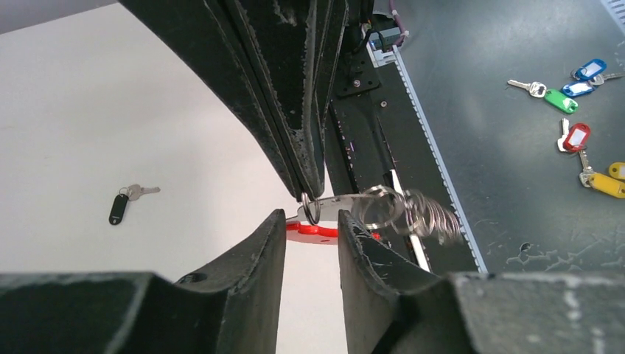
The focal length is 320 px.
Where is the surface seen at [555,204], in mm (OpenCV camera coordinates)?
(321, 35, 417)

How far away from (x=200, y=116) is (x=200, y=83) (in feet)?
0.21

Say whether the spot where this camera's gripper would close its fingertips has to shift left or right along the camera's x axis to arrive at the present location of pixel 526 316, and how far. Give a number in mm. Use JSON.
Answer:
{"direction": "right", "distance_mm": 23}

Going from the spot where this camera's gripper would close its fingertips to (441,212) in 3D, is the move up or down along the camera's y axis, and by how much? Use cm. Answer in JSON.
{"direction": "down", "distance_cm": 2.8}

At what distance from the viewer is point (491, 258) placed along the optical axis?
15.97 inches

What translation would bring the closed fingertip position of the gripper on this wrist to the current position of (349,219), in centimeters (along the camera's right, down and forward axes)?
(1.6, -0.1, -2.1)

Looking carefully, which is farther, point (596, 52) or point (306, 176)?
point (596, 52)

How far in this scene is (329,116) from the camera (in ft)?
1.69

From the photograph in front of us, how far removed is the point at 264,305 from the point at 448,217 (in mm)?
396

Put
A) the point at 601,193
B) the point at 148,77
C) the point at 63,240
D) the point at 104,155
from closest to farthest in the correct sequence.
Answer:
the point at 601,193
the point at 63,240
the point at 104,155
the point at 148,77

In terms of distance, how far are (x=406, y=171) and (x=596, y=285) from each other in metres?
0.43

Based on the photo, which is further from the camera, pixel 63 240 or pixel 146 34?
pixel 146 34

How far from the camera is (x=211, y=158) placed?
49.5 centimetres

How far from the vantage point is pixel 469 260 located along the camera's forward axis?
0.41m

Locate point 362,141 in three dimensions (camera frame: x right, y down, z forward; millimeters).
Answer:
(72, -55, 475)

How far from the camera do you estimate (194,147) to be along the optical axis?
19.85 inches

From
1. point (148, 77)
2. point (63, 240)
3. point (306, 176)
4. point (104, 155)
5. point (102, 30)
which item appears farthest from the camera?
point (102, 30)

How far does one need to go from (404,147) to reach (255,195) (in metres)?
0.23

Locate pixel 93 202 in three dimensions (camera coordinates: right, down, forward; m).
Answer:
(-0.346, 0.038, 0.492)

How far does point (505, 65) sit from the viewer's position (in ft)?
1.60

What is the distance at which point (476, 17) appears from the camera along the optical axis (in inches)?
20.52

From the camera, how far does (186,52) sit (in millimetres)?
78

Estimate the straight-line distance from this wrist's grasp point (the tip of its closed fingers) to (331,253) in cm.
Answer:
30.1

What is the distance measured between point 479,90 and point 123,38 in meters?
0.63

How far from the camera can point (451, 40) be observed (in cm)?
51.2

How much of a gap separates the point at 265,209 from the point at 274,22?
1.325 ft

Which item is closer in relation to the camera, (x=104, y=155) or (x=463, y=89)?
(x=463, y=89)
